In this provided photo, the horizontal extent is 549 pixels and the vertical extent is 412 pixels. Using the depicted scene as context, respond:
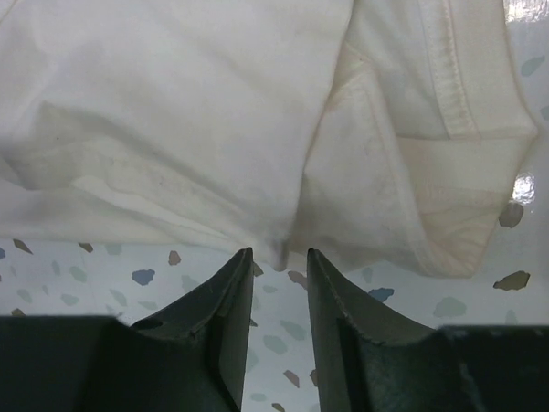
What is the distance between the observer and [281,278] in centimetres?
20.2

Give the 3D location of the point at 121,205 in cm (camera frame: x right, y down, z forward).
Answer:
(-8.4, 0.0, 19.9)

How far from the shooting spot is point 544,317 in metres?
0.162

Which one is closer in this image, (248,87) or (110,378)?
(110,378)

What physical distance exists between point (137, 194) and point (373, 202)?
0.125 meters

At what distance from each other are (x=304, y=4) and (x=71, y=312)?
10.32 inches

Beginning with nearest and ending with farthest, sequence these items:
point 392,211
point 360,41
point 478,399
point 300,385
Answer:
point 478,399, point 392,211, point 360,41, point 300,385

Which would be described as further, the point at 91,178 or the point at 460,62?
the point at 91,178

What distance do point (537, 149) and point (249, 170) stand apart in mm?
120

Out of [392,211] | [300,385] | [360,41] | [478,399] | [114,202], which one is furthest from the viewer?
[300,385]

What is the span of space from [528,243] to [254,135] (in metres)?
0.131

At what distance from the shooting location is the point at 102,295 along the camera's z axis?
25.3 cm

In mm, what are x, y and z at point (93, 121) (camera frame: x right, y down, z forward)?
(-91, -42, 183)

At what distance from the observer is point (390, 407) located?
4.6 cm

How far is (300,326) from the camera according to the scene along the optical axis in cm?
20.8

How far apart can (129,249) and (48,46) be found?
0.404 ft

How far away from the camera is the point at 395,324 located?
0.073 m

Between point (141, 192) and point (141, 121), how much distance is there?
38 millimetres

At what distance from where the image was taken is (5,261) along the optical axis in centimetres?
27.7

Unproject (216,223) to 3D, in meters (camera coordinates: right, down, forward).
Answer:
(-0.028, 0.008, 0.173)

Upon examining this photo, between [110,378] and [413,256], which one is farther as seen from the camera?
[413,256]

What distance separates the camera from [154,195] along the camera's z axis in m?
0.188

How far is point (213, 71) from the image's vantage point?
0.553ft
